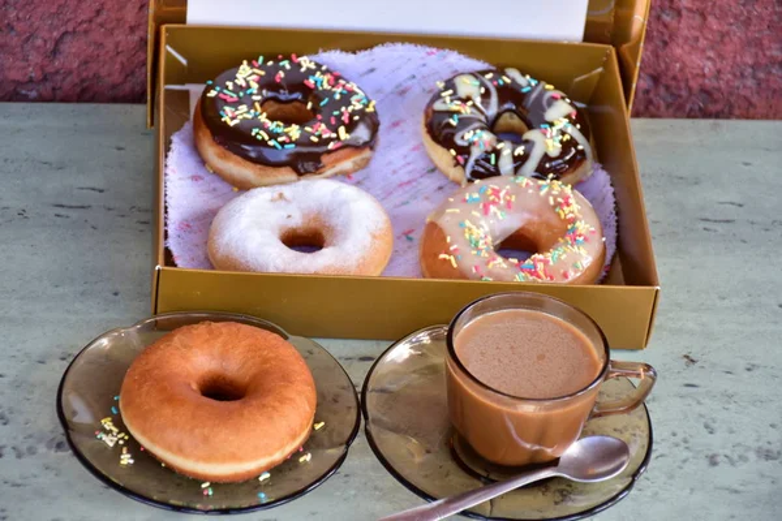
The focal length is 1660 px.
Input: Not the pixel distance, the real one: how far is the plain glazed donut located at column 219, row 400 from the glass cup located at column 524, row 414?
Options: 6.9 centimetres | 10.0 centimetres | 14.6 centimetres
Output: 14.6 centimetres
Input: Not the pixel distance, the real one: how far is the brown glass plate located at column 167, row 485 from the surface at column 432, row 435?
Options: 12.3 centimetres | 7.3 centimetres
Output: 12.3 centimetres
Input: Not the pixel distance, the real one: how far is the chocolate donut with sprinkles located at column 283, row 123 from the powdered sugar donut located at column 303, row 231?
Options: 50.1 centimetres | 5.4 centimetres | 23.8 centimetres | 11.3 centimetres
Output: 11.3 centimetres
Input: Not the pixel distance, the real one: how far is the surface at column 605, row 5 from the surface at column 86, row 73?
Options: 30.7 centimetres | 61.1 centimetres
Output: 30.7 centimetres
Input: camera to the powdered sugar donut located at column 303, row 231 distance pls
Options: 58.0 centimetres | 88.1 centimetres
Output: 88.1 centimetres
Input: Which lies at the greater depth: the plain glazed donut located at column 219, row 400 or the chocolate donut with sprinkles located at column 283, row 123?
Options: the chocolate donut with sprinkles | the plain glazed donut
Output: the chocolate donut with sprinkles
